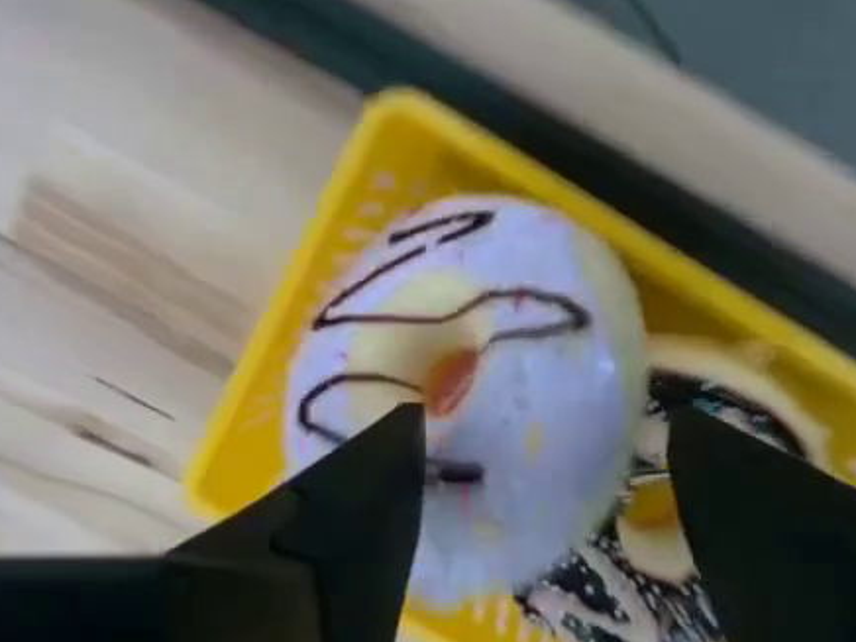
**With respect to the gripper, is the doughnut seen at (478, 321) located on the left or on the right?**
left

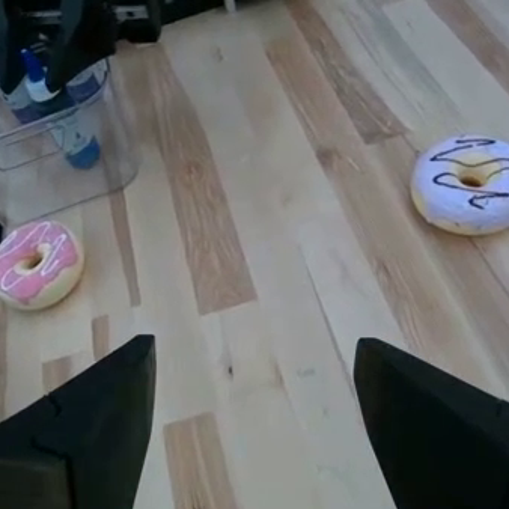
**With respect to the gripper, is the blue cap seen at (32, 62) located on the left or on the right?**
left

